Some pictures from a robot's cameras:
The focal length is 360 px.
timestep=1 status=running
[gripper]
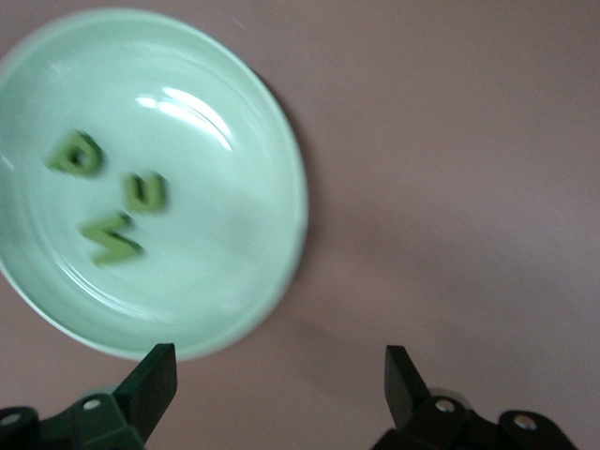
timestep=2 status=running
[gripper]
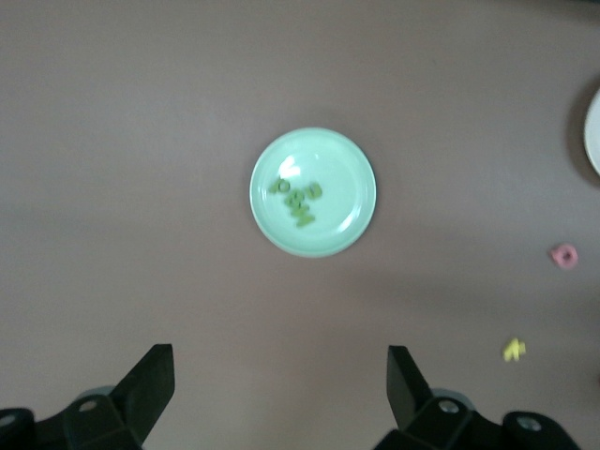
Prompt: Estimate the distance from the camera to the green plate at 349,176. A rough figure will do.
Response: Somewhere near 58 cm.

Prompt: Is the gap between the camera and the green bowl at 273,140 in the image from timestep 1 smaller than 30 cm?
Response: Yes.

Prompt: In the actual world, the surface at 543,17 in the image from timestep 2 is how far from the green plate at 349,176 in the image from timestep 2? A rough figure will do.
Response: Straight line: 37 cm.

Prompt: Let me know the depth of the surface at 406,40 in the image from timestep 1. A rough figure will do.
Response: I'd say 20 cm.

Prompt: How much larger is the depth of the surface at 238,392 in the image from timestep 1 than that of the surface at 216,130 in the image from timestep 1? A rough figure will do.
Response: Depth difference is 4 cm.

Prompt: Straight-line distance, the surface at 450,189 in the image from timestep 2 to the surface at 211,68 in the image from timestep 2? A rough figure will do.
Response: It's about 43 cm.

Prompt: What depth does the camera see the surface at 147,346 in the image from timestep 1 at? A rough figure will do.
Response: The surface at 147,346 in the image from timestep 1 sits about 23 cm away.

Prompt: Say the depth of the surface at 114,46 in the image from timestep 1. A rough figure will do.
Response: Maybe 20 cm.

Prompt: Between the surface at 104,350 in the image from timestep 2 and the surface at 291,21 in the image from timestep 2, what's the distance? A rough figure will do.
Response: Around 65 cm.

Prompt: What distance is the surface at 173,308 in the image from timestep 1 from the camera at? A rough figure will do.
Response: Looks like 24 cm.

